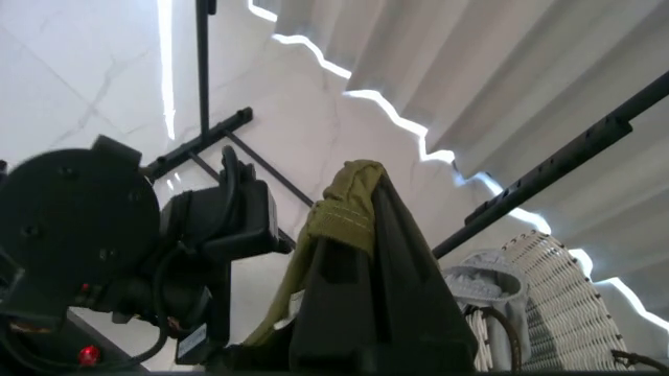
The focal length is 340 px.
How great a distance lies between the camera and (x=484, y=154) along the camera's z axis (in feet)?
3.969

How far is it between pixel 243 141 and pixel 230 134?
1.82 inches

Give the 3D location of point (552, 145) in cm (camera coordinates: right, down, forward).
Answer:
(71.7, -13.8, 108.6)

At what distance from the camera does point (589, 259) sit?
4.036 ft

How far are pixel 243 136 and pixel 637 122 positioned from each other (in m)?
1.163

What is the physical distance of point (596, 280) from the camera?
48.52 inches

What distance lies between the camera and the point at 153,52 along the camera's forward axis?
3.931 feet

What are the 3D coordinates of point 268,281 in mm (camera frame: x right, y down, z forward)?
(-173, 253, 916)

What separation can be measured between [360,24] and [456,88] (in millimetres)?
429

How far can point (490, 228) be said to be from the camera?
4.089ft

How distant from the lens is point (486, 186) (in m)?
1.342

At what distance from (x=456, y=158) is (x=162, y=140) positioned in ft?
3.466

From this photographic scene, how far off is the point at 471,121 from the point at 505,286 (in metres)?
0.835

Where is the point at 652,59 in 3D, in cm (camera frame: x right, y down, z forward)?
(79.9, -32.1, 82.7)

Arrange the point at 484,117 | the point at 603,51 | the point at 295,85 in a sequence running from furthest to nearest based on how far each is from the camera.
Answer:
the point at 295,85
the point at 484,117
the point at 603,51

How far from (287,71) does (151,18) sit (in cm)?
55.2

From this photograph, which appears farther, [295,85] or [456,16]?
[295,85]

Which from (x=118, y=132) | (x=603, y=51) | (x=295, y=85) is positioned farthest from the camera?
(x=295, y=85)

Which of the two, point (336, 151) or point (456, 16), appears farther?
point (336, 151)

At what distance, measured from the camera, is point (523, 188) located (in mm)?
522

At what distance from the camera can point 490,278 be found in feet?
1.663

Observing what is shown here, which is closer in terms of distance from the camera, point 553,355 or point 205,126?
point 553,355

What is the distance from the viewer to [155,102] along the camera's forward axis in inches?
43.13
